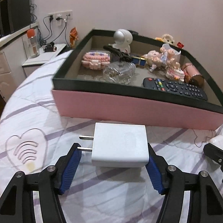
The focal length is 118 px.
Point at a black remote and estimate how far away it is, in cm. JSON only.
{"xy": [174, 88], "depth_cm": 19.0}
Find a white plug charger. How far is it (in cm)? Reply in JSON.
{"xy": [120, 144], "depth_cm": 10.0}
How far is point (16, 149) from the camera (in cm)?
10.9
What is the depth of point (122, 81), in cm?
19.4
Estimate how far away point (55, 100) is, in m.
0.129
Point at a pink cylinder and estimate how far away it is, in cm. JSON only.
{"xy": [192, 74], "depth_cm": 20.0}
